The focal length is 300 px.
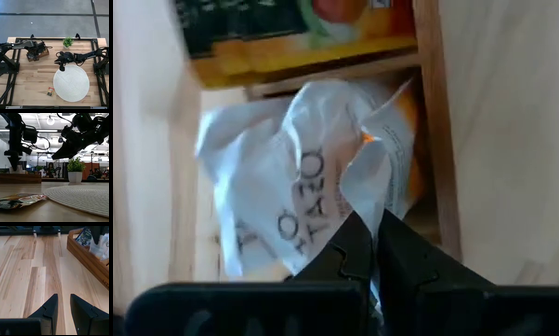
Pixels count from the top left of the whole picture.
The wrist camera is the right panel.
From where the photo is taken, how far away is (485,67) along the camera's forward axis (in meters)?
0.142

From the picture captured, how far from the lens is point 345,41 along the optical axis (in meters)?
0.119

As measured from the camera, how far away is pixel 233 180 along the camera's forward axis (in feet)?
0.365

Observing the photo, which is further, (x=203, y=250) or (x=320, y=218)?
(x=203, y=250)

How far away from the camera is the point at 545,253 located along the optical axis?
16.1cm

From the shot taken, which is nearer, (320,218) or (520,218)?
(320,218)

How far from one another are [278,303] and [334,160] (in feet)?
0.245

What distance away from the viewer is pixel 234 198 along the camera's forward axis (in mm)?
111

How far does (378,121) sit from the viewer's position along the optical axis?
0.105m

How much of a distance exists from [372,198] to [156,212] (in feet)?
0.652

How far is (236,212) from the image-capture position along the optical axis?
0.365 ft

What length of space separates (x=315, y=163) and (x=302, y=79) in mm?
39

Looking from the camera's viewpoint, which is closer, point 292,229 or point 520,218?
point 292,229

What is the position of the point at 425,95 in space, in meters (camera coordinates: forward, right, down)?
(0.125, 0.038, -0.030)

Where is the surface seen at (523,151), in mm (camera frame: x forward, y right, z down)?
(149, 96, -8)

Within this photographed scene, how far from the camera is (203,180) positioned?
0.207 m

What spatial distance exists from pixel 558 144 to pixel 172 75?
21.9 centimetres
